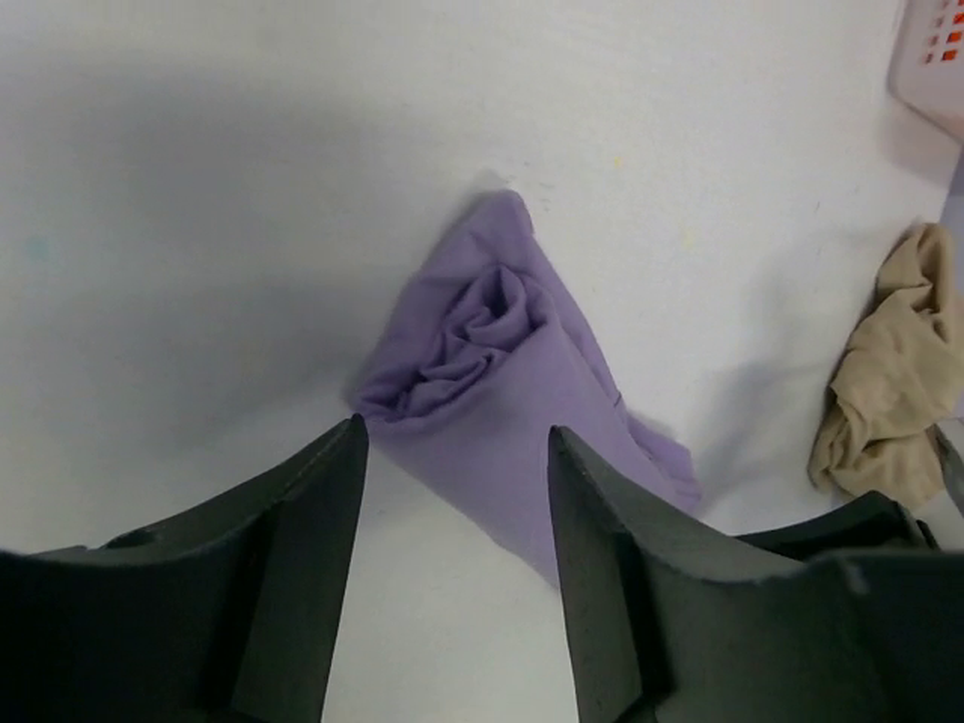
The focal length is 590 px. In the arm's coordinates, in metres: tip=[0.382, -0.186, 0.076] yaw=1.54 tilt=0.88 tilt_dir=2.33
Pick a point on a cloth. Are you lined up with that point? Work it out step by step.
Cloth: at (487, 357)
Spot straight below the gripper: (338, 374)
Error right in the image ≈ 0.038 m
Error up in the image ≈ 0.006 m
Image right, in the arm's axes = (cos(yaw), sin(yaw)) = (cos(1.54), sin(1.54)) = (0.031, 1.000)
Image up, in the arm's axes = (-sin(yaw), cos(yaw)) = (-1.000, 0.031)
Move = error right · image right + error up · image up = 0.038 · (0.031, 1.000) + 0.006 · (-1.000, 0.031) = (-0.005, 0.038) m
Target = tip + move = (0.382, -0.186) + (-0.005, 0.038) = (0.377, -0.148) m
Length of the move = √((-0.005)² + 0.038²) = 0.038 m
Lined up (within 0.02 m)? 0.038 ≥ 0.02, so no
